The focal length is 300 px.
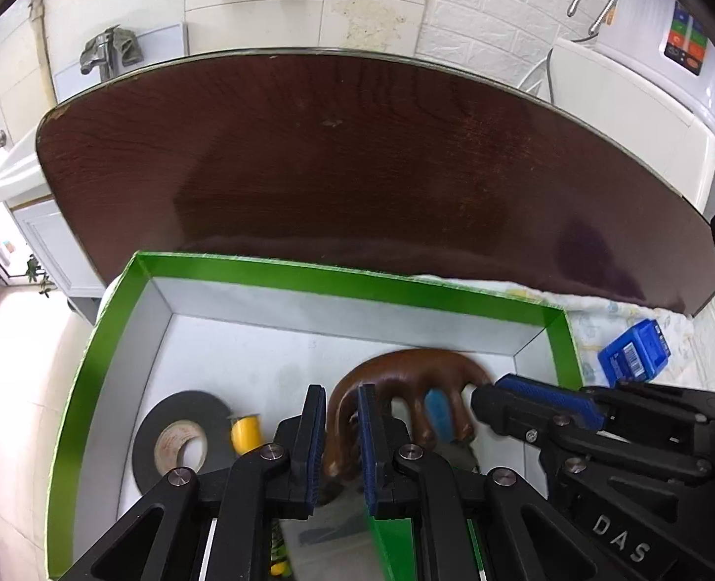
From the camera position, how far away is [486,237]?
0.629ft

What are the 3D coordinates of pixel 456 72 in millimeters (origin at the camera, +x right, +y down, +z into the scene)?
(46, -102, 109)

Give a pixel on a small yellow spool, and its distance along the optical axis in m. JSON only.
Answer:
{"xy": [247, 435], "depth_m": 0.113}

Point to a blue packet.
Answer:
(637, 355)

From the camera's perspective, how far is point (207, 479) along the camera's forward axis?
65mm

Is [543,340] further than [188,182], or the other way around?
[543,340]

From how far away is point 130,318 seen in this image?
14.6 centimetres

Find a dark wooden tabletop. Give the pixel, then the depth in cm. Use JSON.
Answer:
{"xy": [347, 151], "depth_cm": 14.5}

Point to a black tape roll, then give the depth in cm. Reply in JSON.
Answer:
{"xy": [179, 436], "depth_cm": 13.6}

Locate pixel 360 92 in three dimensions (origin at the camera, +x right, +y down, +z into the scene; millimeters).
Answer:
(2, -92, 120)

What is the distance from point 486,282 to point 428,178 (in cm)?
9.3

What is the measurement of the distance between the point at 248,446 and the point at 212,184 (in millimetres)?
141

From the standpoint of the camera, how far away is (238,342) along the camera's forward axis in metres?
0.195

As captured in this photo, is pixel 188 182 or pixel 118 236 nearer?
pixel 188 182

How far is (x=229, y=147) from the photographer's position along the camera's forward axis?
0.137 m

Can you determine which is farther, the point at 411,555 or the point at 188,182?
the point at 188,182

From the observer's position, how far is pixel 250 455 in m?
0.071

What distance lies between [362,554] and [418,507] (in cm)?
11.2

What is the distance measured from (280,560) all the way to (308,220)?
0.187 metres

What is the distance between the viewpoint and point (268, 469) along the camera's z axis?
0.066 m

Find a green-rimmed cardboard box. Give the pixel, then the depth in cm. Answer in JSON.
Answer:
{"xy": [298, 274], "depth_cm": 16.0}

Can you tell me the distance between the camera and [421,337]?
20.1cm
